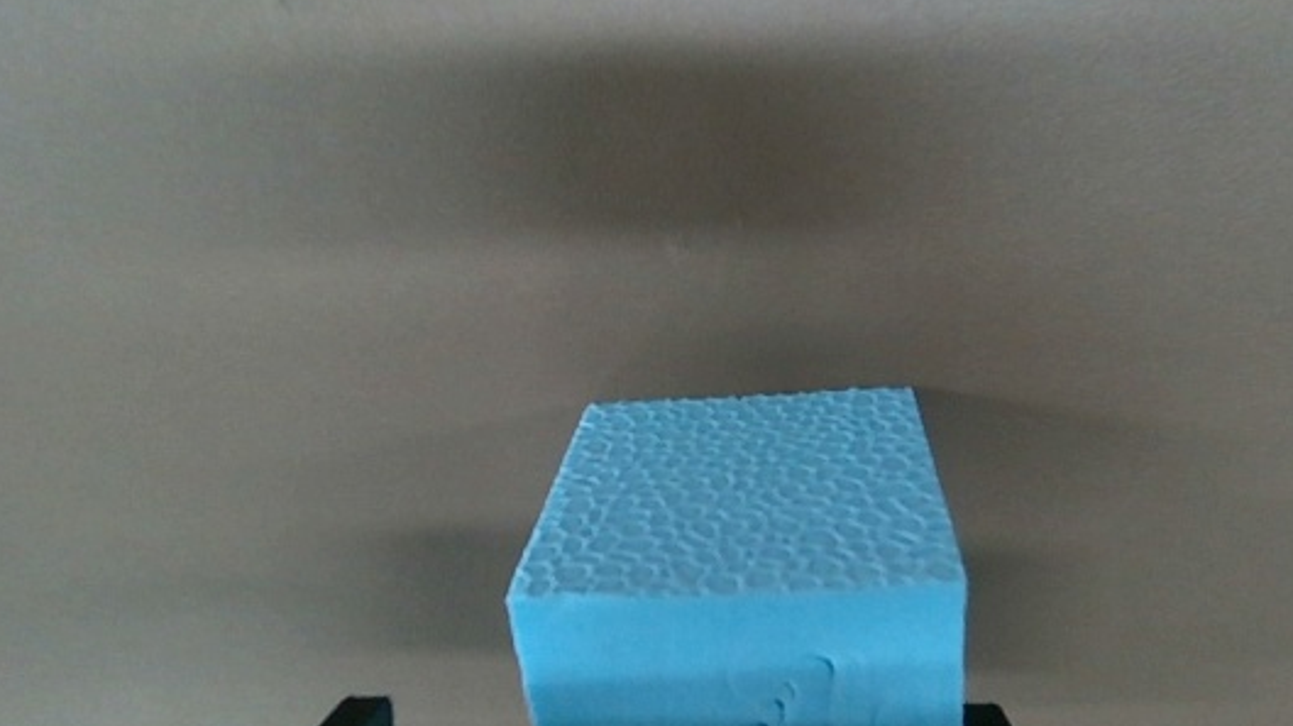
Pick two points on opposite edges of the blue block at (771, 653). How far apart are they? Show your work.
Real size ≈ 5.8 cm
Opposite edges: (520, 657), (962, 650)
Apparent size = √((962 − 520)² + (657 − 650)²) = 442 px
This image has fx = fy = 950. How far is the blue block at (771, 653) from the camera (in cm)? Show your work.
Distance from the camera = focal length × real size ÷ apparent size = 950 × 5.8 ÷ 442 = 12.5 cm
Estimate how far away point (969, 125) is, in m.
0.14
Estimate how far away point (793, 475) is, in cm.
14.2
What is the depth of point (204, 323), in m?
0.16
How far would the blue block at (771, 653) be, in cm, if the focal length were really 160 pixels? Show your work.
Distance from the camera = focal length × real size ÷ apparent size = 160 × 5.8 ÷ 442 = 2.1 cm
